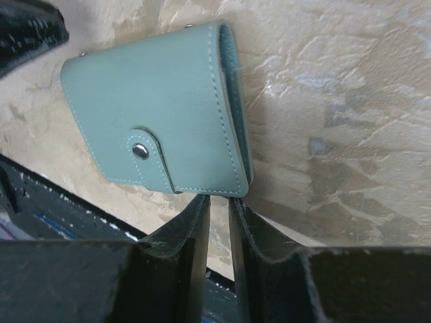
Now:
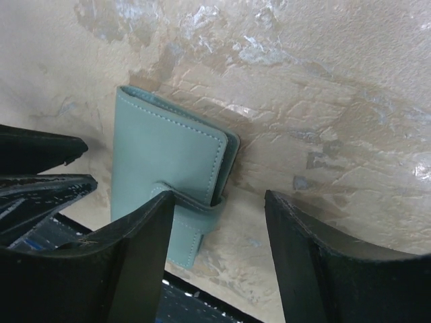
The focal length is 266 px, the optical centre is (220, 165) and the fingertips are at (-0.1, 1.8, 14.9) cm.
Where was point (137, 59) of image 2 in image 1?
[119, 7]
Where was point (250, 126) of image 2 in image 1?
[253, 78]
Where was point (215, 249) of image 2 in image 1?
[224, 227]
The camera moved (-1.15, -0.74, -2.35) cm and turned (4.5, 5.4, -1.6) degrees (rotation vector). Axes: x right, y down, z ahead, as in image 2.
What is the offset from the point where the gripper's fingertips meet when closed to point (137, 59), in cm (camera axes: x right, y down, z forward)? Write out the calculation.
In image 1: (119, 7)
Lens distortion: small
Without the rotation = (119, 7) rotated by (-4.5, -5.4, 1.6) degrees = (99, 25)
Parallax in x = 99 - 137 = -38 px
Pixels from centre = 99 - 220 = -121 px
Depth = (focal length · move right - pixels from centre · move ahead) / parallax = (266 · (-1.15) - (-121) · (-2.35)) / (-38) = (-305.9 - 284.35) / (-38) = -590.25 / (-38) = 15.5 cm
Right of the camera = (x - centre x) · depth / focal length = (137 - 220) · 15.5 / 266 = -4.8 cm
Down from the camera = (y - centre y) · depth / focal length = (59 - 165) · 15.5 / 266 = -6.2 cm
From the fingertips = (right, down, depth) - fingertips = (-4.8, -6.2, 15.5) - (-0.1, 1.8, 14.9) = (-4.7, -8.0, 0.6) cm
If I closed now, would that point be between the fingertips? no
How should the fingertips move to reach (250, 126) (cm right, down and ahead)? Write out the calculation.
In image 1: (253, 78)
Lens distortion: small
Without the rotation = (253, 78) rotated by (-4.5, -5.4, 1.6) degrees = (229, 102)
Parallax in y = 102 - 126 = -24 px
Pixels from centre = 102 - 165 = -63 px
Depth = (focal length · move down - pixels from centre · move ahead) / parallax = (266 · (-0.74) - (-63) · (-2.35)) / (-24) = (-196.84 - 148.05) / (-24) = -344.89 / (-24) = 14.4 cm
Right of the camera = (x - centre x) · depth / focal length = (250 - 220) · 14.4 / 266 = 1.6 cm
Down from the camera = (y - centre y) · depth / focal length = (126 - 165) · 14.4 / 266 = -2.1 cm
From the fingertips = (right, down, depth) - fingertips = (1.6, -2.1, 14.4) - (-0.1, 1.8, 14.9) = (1.7, -3.9, -0.5) cm
If I closed now, would that point be between the fingertips? no
